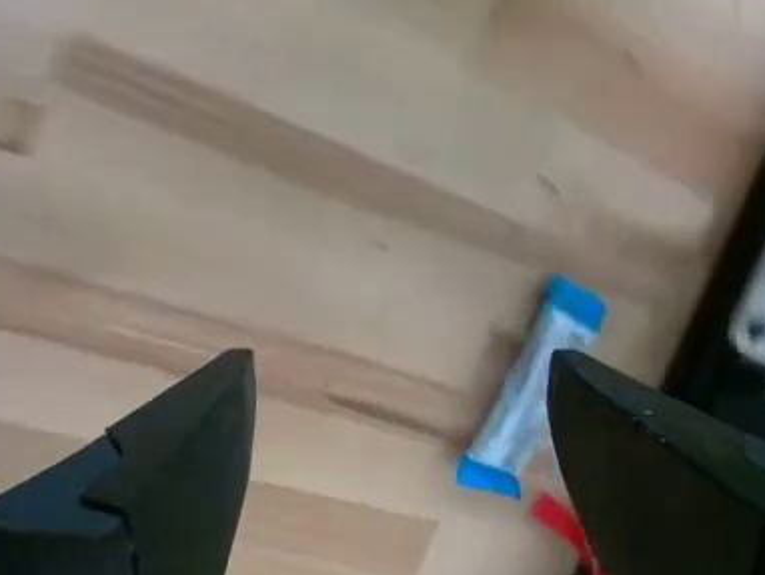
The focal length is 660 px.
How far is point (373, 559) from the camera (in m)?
0.276
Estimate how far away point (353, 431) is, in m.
0.261
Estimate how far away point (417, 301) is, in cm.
25.7
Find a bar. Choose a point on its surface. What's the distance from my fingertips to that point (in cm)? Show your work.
Where the fingertips would meet: at (421, 388), depth ~ 10.9 cm
Bar: at (521, 395), depth ~ 26.6 cm
Forward = object depth - fingertip depth = 26.6 - 10.9 = 15.7 cm
Right of the fingertips ~ 5.6 cm
Down from the fingertips ~ 3.0 cm
Distance = sqrt(forward**2 + right**2 + down**2) = sqrt(15.7**2 + 5.6**2 + 3.0**2) = 16.9 cm
